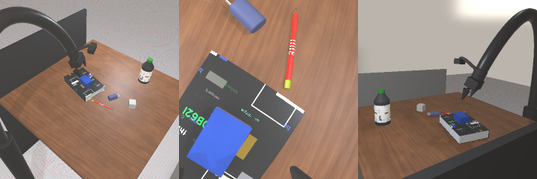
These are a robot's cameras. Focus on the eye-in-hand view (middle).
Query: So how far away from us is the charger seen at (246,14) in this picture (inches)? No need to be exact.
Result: It's roughly 10 in from the lens.
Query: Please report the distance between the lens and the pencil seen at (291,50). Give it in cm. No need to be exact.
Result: I'd estimate 28 cm.
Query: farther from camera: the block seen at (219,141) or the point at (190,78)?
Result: The point at (190,78) lies farther out.
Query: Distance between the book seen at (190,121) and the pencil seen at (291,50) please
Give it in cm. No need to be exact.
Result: Close to 16 cm.
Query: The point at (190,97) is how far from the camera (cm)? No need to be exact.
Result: About 23 cm from the camera.
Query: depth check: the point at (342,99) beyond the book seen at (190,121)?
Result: yes
